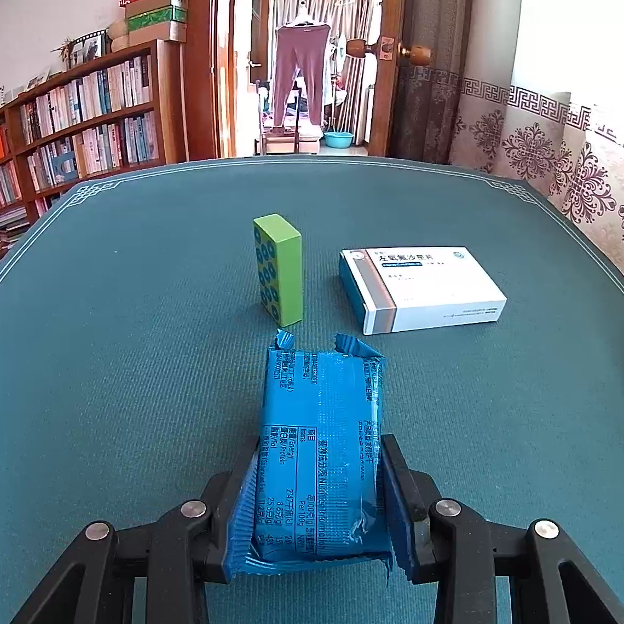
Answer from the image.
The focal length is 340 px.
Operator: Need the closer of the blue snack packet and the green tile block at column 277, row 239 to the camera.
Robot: Between the blue snack packet and the green tile block at column 277, row 239, the one closer to the camera is the blue snack packet.
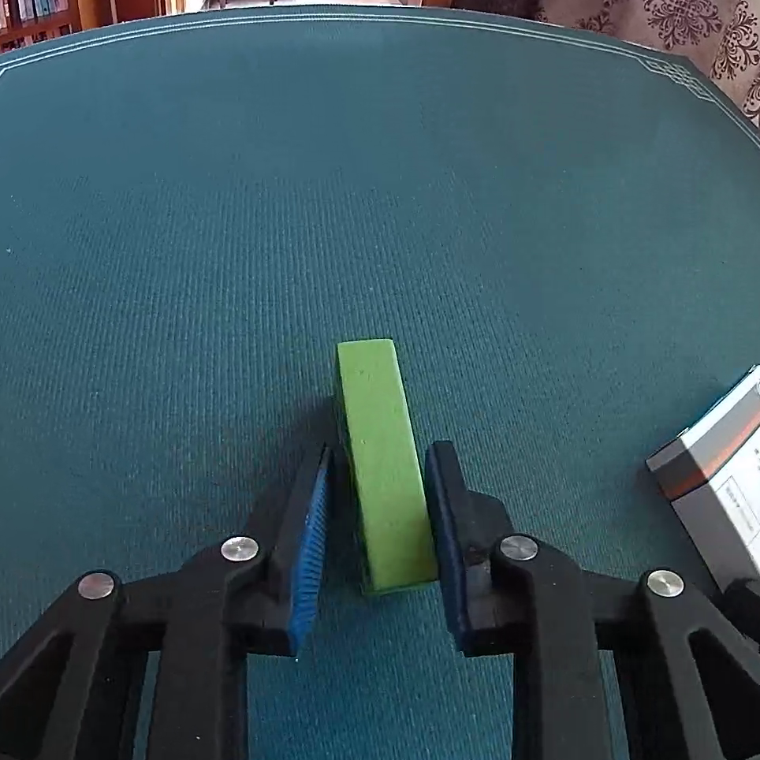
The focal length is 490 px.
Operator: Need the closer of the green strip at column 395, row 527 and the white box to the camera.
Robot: Between the green strip at column 395, row 527 and the white box, the one closer to the camera is the green strip.
